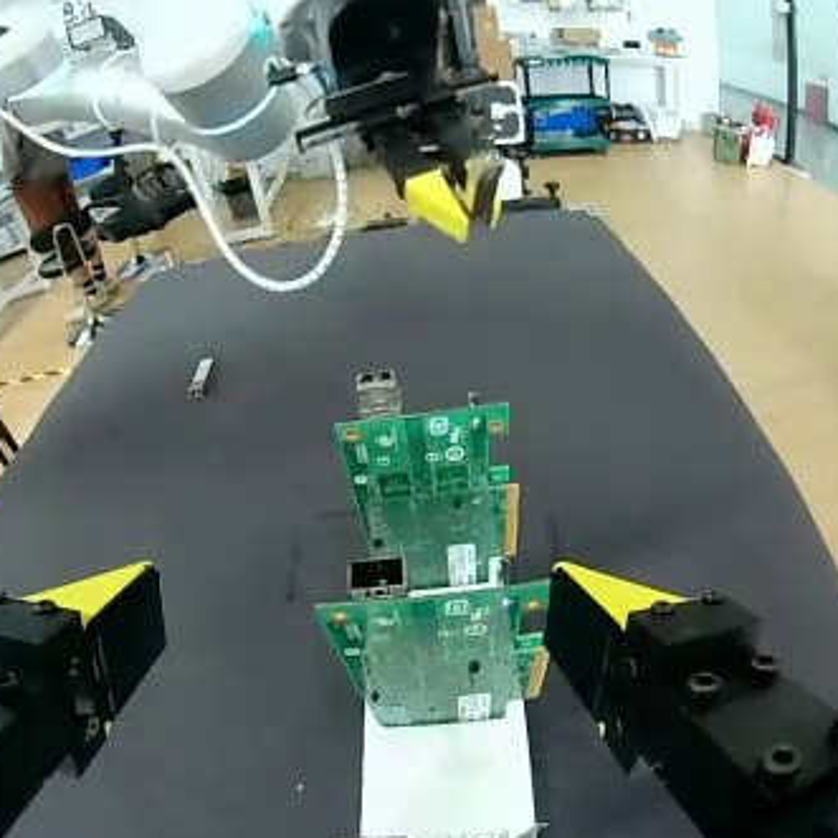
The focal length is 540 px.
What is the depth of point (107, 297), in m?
2.713
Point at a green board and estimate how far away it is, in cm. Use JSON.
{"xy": [426, 484], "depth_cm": 21.4}
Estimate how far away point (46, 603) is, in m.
0.069
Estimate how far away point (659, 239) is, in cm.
211.5
